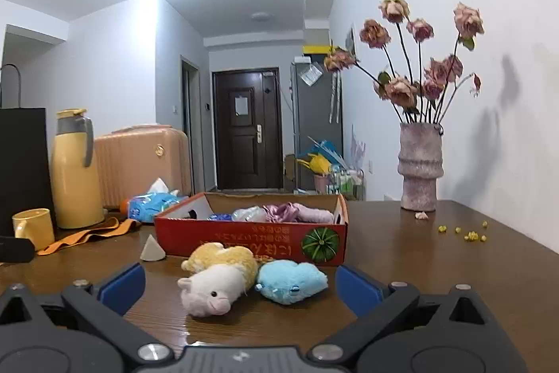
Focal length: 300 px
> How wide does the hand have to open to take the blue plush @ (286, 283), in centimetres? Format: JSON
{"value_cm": 8.5}
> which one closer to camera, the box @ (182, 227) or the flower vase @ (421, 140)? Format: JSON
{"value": "box"}
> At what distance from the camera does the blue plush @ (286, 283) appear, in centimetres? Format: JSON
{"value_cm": 33.3}
